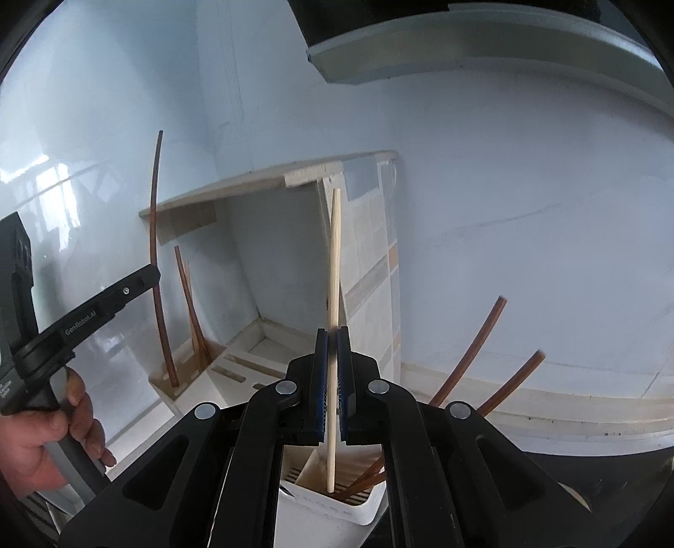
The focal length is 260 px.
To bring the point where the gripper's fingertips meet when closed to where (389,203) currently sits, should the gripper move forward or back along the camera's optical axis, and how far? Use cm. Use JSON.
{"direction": "forward", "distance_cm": 8.1}

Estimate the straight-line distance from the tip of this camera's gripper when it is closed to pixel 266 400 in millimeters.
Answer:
65

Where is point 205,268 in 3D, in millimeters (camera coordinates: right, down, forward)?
(-205, -11, 374)

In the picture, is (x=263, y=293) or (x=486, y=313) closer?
(x=486, y=313)

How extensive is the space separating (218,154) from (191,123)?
0.241ft

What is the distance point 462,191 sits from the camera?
0.20 meters

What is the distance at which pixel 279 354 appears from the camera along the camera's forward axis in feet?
1.55

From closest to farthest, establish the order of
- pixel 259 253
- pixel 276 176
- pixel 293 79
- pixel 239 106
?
1. pixel 276 176
2. pixel 293 79
3. pixel 239 106
4. pixel 259 253

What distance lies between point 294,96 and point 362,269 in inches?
8.43

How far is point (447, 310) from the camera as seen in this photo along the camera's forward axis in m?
0.26

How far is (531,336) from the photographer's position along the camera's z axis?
0.21 m

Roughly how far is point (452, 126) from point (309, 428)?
9.07 inches

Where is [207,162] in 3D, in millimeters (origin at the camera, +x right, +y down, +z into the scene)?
(-202, -179, 346)

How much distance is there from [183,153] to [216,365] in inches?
12.18

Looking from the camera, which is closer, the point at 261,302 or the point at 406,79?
the point at 406,79

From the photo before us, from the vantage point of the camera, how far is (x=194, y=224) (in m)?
0.34

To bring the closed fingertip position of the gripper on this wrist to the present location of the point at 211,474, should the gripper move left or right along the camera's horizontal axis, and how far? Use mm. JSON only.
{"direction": "left", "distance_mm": 33}

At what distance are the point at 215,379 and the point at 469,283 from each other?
0.25 metres

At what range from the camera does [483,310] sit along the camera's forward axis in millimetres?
238

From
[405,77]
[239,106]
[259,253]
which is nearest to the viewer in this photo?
[405,77]

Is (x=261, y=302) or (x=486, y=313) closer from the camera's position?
(x=486, y=313)

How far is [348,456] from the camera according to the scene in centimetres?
16.9

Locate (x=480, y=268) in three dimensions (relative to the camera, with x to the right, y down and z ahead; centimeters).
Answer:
(13.9, -0.7, 22.1)

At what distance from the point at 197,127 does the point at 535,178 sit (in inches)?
17.38

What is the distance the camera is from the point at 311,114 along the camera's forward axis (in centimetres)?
23.9

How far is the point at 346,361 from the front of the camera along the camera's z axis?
3.53 inches

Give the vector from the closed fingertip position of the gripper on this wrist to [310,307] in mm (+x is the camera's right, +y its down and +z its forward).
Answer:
(-38, 10, 257)
